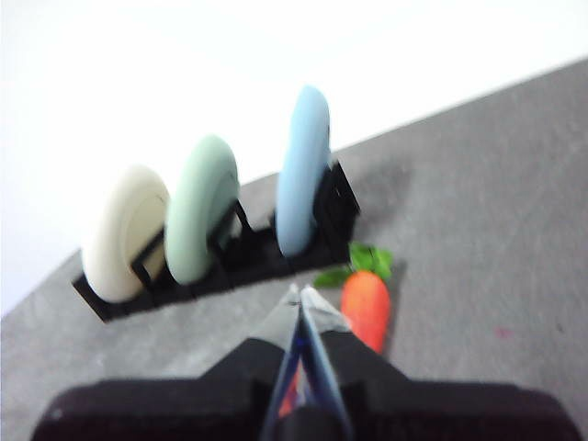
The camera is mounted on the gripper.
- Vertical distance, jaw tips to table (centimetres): 18.1
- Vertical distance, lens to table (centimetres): 25.6
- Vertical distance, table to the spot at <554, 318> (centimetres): 0.0
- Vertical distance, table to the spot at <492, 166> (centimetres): 0.0
